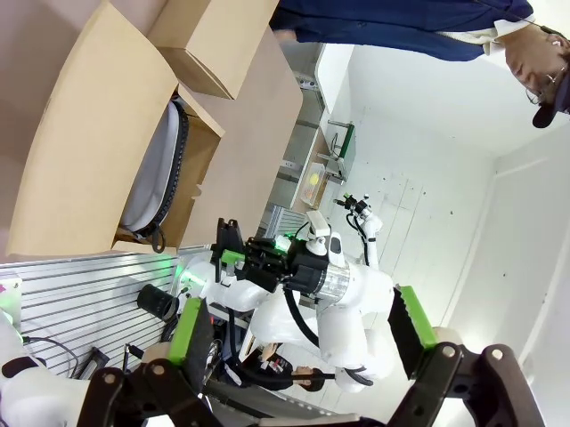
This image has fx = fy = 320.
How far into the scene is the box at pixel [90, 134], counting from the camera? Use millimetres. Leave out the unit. 271
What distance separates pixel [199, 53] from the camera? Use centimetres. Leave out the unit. 40.2
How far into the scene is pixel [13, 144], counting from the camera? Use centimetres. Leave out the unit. 26.7
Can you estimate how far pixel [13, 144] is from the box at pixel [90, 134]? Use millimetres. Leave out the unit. 117
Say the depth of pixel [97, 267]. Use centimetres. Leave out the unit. 66.3
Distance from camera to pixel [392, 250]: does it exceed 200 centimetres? Yes
